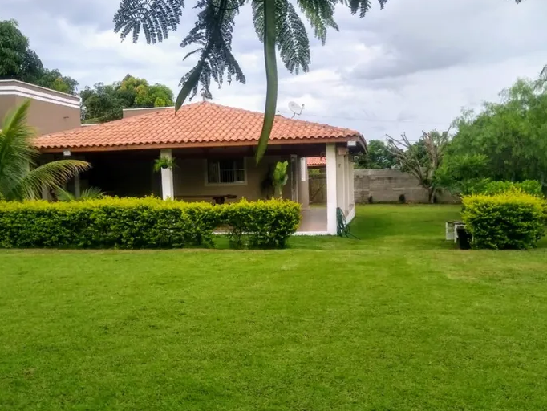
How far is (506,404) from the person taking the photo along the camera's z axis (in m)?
4.12

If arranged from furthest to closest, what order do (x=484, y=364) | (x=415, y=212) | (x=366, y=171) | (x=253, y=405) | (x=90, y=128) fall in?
(x=366, y=171) → (x=415, y=212) → (x=90, y=128) → (x=484, y=364) → (x=253, y=405)

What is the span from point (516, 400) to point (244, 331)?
9.08 feet

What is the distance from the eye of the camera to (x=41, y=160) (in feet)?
59.2

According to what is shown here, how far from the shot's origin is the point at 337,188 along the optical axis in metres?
16.0

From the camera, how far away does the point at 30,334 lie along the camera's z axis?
599cm

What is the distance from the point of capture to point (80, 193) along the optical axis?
752 inches

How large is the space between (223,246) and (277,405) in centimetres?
829

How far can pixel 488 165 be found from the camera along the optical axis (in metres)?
19.3

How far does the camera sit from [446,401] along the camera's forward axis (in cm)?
418

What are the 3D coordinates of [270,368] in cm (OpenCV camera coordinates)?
(-2, 141, 491)

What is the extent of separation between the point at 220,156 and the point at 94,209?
685cm

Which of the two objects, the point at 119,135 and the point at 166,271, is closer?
the point at 166,271

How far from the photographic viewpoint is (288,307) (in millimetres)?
6874

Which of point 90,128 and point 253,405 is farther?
point 90,128

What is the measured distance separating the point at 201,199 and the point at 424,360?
13.4m

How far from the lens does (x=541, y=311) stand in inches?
260

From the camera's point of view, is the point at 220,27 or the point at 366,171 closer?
the point at 220,27

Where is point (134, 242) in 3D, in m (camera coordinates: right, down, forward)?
(-2.93, 0.79, 12.01)

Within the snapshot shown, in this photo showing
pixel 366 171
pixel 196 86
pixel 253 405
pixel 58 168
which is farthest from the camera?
pixel 366 171

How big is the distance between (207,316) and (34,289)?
9.95 ft

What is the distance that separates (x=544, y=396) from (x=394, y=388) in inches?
43.8

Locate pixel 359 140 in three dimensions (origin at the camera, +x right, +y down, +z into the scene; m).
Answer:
(2.40, -1.82, 15.93)
